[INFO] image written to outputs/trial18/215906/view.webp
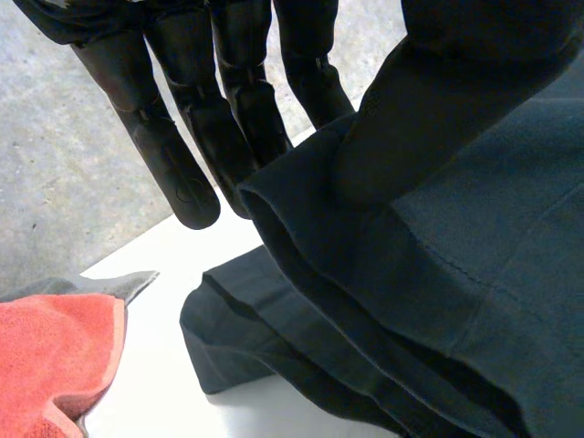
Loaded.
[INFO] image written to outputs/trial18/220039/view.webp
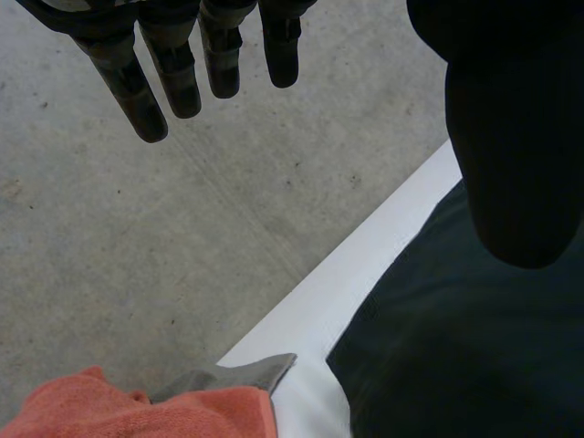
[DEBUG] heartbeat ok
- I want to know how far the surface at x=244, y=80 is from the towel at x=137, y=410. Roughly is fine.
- Somewhere around 54 centimeters.
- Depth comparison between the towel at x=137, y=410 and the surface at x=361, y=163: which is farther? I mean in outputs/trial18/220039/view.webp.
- Farther: the surface at x=361, y=163
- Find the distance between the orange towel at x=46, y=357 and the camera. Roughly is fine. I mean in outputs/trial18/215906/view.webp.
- Roughly 31 centimeters from the viewpoint.
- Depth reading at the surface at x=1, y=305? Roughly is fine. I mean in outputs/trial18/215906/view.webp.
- 34 centimeters from the camera.
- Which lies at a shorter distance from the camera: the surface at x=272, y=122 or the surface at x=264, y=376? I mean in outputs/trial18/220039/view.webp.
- The surface at x=264, y=376 is nearer.
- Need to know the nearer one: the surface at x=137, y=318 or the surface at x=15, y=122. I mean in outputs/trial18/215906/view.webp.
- Going with the surface at x=137, y=318.
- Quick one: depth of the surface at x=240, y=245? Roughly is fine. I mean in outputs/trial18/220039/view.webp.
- It's about 63 centimeters away.
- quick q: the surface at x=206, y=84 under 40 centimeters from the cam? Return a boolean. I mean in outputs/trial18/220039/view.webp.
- False
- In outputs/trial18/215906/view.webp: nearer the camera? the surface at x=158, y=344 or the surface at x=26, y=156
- Going with the surface at x=158, y=344.
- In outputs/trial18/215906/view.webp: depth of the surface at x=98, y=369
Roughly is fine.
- 29 centimeters.
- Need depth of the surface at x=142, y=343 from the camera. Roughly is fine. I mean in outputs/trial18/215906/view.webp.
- About 31 centimeters.
